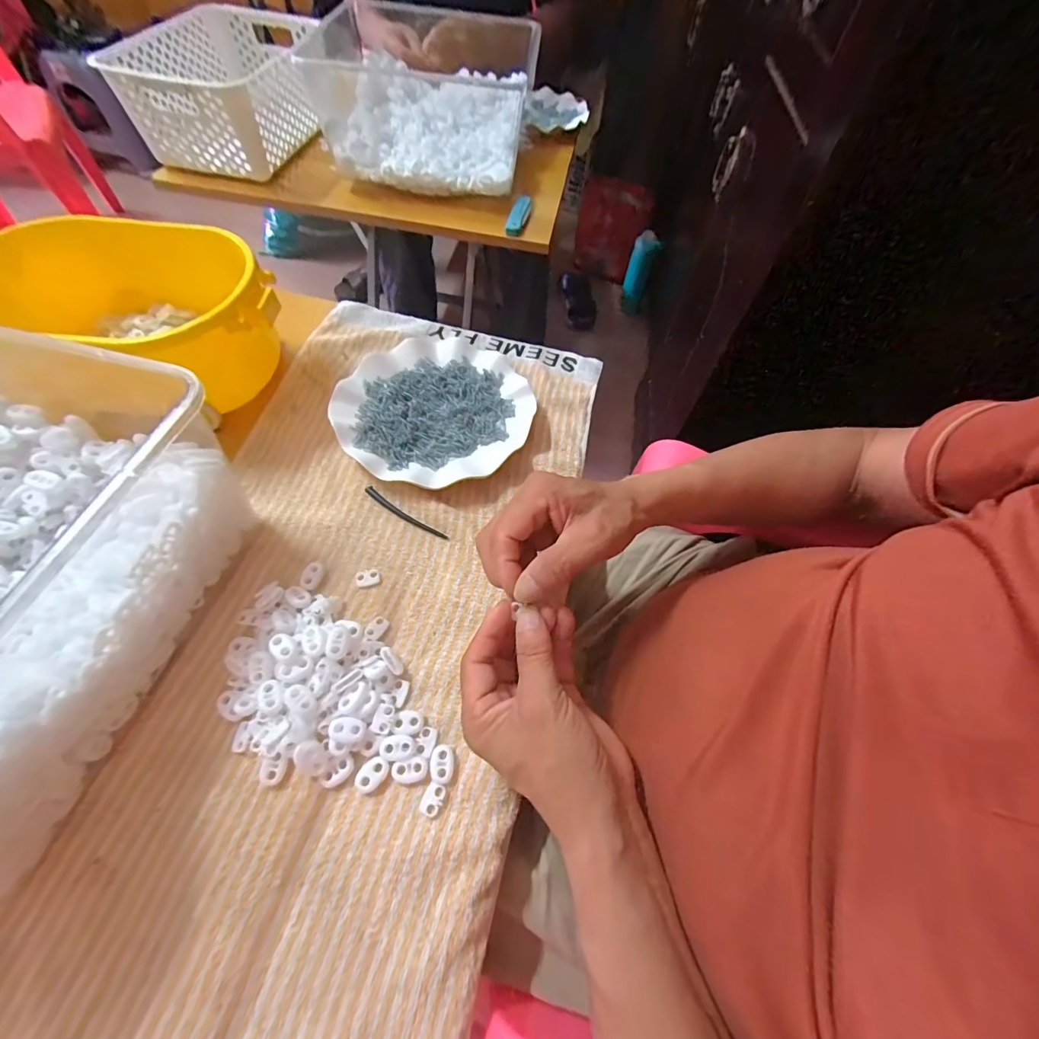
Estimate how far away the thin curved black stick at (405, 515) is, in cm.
38.0
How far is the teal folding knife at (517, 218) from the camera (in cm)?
64.0
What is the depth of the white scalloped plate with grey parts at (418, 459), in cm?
42.2
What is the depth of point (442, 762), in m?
0.284
